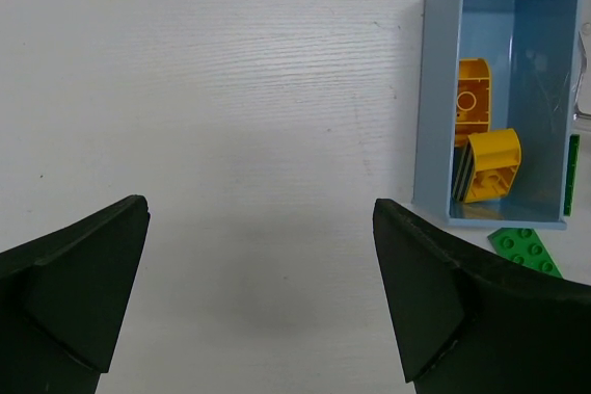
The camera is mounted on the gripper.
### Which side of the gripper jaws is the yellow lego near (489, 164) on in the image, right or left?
right

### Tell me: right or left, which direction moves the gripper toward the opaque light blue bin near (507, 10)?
right

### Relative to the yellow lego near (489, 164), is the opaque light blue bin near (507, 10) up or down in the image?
up

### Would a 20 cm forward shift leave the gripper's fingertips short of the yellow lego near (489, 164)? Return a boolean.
false

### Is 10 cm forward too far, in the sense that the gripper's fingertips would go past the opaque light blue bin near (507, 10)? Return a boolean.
false

